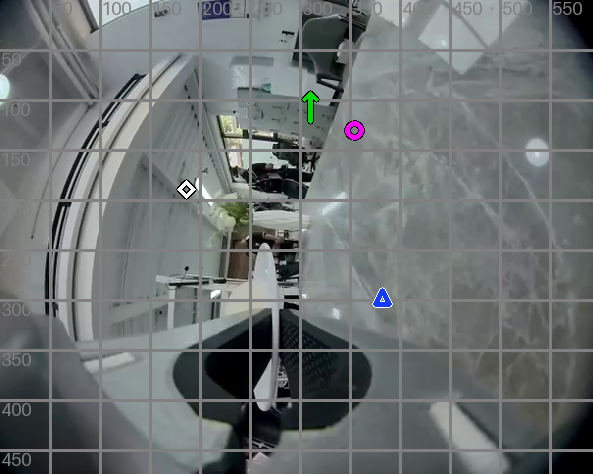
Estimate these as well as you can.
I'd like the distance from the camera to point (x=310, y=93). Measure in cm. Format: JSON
{"answer_cm": 194.9}

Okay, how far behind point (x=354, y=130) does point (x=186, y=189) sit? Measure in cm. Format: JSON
{"answer_cm": 237.1}

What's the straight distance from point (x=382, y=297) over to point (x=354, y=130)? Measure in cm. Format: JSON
{"answer_cm": 32.7}

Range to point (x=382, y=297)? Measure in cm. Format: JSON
{"answer_cm": 20.7}

